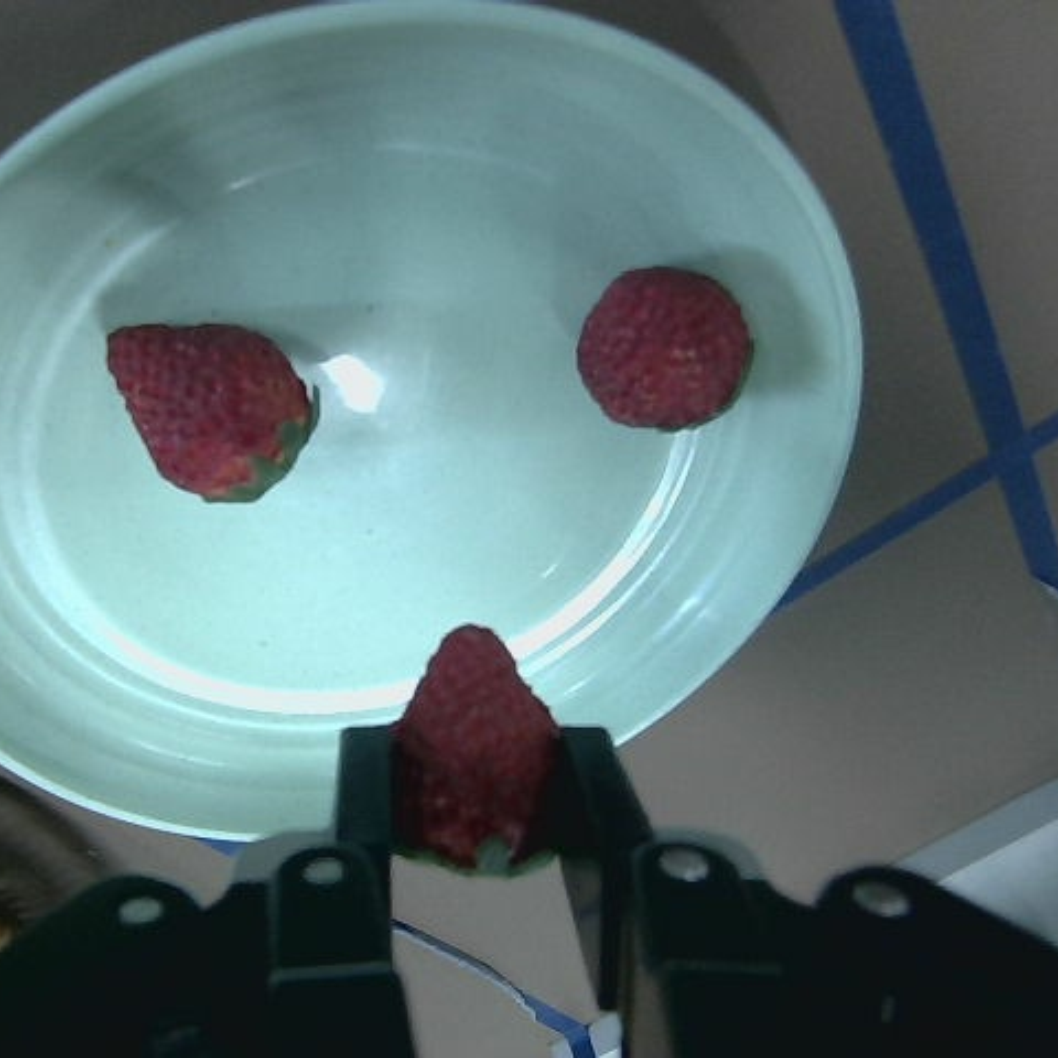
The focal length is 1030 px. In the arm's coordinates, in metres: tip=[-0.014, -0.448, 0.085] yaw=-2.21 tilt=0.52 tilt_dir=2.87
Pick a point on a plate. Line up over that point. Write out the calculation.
Plate: at (404, 188)
Spot straight below the gripper: (385, 474)
Gap right in the image ≈ 0.006 m
Gap up in the image ≈ 0.063 m
Image right, in the arm's axes = (cos(yaw), sin(yaw)) = (cos(-2.21), sin(-2.21)) = (-0.597, -0.803)
Image up, in the arm's axes = (-sin(yaw), cos(yaw)) = (0.803, -0.597)
Move = gap right * image right + gap up * image up = 0.006 * (-0.597, -0.803) + 0.063 * (0.803, -0.597) = (0.047, -0.042) m
Goal = tip + move = (-0.014, -0.448) + (0.047, -0.042) = (0.033, -0.490) m
Distance to move = sqrt(0.047^2 + (-0.042)^2) = 0.063 m
Already lined up (within 0.02 m)? 0.063 >= 0.02, so no
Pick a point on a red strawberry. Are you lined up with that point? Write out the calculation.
Red strawberry: at (219, 402)
Spot straight below the gripper: (385, 474)
Gap right in the image ≈ -0.032 m
Gap up in the image ≈ 0.036 m
Image right, in the arm's axes = (cos(yaw), sin(yaw)) = (cos(-2.21), sin(-2.21)) = (-0.597, -0.803)
Image up, in the arm's axes = (-sin(yaw), cos(yaw)) = (0.803, -0.597)
Move = gap right * image right + gap up * image up = -0.032 * (-0.597, -0.803) + 0.036 * (0.803, -0.597) = (0.048, 0.004) m
Goal = tip + move = (-0.014, -0.448) + (0.048, 0.004) = (0.034, -0.444) m
Distance to move = sqrt(0.048^2 + 0.004^2) = 0.048 m
Lined up (within 0.02 m)? 0.048 >= 0.02, so no
